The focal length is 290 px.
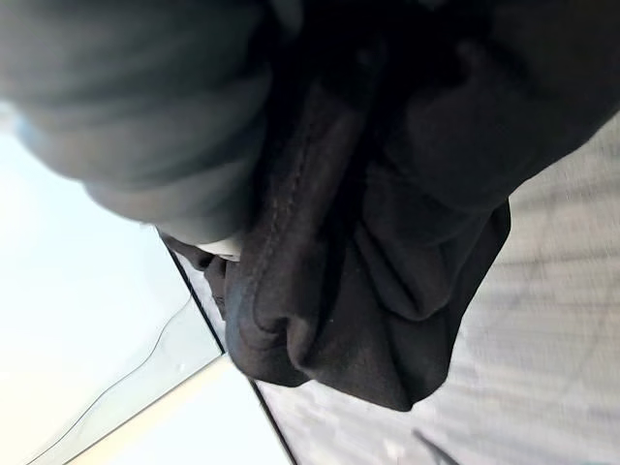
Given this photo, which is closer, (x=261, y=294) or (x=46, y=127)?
(x=46, y=127)

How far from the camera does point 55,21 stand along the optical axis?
4.1 centimetres

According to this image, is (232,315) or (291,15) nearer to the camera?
(291,15)

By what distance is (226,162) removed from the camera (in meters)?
0.070

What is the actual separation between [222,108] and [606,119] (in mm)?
85

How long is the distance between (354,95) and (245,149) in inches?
1.11

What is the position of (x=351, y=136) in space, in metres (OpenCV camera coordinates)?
(0.011, -0.025, 0.068)

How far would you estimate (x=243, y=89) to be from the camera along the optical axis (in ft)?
0.200

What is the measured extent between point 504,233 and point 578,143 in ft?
0.208

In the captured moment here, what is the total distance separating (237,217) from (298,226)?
0.019m

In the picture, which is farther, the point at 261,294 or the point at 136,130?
the point at 261,294

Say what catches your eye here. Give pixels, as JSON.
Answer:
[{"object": "black cloth", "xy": [387, 262]}]

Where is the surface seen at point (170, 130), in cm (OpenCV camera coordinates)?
(-2.7, -2.3, 5.9)

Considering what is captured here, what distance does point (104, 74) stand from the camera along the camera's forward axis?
1.85 inches

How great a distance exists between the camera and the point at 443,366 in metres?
0.098

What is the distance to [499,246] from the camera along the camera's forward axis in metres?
0.124

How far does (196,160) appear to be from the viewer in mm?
66

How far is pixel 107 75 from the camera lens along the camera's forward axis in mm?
47
